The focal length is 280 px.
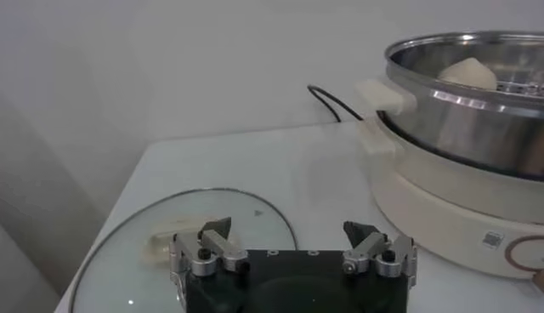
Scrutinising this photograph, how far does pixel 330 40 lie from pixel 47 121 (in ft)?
2.050

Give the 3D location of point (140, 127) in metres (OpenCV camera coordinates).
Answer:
(-0.299, -0.069, 0.627)

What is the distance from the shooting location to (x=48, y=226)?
0.742 m

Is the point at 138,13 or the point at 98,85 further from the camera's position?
the point at 98,85

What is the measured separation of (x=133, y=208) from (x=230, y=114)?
0.288m

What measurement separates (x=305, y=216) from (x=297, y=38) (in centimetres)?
35.8

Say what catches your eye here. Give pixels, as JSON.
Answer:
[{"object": "flat glass lid", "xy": [127, 264]}]

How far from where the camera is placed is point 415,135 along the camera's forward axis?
315 mm

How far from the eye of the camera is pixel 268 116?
0.653 m

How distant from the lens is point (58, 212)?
0.720m

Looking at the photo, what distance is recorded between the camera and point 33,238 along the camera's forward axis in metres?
0.756

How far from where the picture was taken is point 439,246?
34.4 cm

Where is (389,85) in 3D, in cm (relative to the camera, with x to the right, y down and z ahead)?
(13.7, -8.5, 32.8)

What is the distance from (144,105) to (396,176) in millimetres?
520

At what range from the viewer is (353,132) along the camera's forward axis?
64.5cm

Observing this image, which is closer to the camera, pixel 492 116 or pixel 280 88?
pixel 492 116

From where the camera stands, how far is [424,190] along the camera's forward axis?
334mm

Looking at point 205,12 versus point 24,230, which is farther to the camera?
point 24,230
